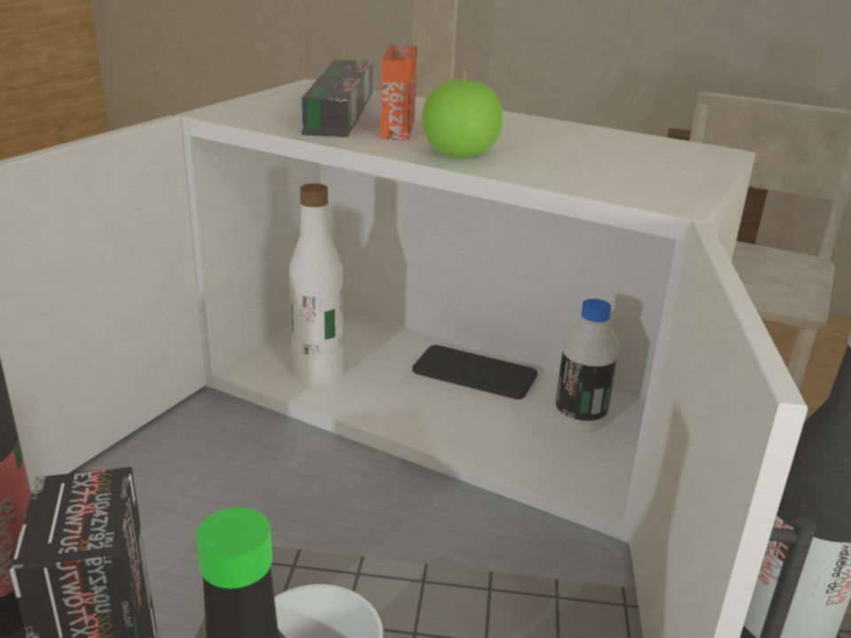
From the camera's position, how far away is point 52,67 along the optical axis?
3820mm

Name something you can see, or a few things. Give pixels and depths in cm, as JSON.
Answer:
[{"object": "box", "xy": [337, 98], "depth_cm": 79.3}, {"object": "phone", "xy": [476, 371], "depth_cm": 100.4}]

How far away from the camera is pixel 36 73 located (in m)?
3.75

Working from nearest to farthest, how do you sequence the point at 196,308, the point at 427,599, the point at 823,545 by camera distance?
the point at 823,545
the point at 427,599
the point at 196,308

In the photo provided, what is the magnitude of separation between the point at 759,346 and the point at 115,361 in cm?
64.2

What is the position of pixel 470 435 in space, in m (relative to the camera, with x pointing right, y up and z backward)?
(0.048, -0.126, -0.901)

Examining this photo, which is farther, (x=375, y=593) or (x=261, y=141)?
(x=261, y=141)

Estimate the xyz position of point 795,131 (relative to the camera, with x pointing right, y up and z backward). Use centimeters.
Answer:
(94.6, 47.9, -213.8)

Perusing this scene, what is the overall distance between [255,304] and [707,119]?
161.2 cm

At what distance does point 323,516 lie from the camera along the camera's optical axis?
2.642 ft

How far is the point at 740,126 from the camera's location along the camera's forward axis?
7.189ft

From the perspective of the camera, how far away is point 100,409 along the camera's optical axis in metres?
0.86

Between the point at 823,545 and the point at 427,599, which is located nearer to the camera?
the point at 823,545

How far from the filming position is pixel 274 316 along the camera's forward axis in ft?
3.52

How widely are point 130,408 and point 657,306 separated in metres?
0.58

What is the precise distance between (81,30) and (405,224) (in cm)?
349.9

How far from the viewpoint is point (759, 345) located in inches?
18.30

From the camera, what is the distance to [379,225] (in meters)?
1.07
